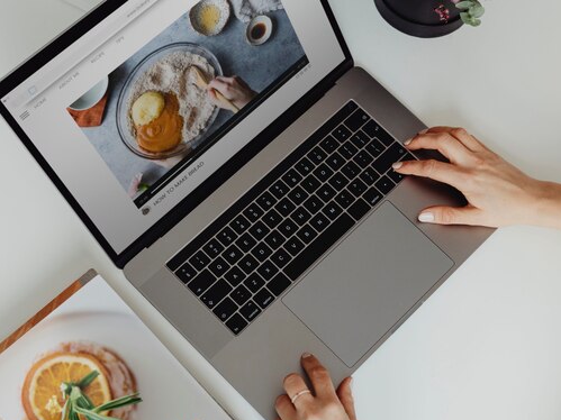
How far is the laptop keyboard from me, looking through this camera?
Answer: 113.1 centimetres
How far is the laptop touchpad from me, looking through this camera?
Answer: 112.3 centimetres
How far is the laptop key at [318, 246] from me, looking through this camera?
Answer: 112.7 centimetres
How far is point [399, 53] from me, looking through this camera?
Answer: 121.6 centimetres
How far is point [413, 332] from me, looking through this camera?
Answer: 113.3 centimetres
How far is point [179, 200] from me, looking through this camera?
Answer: 111.5 centimetres
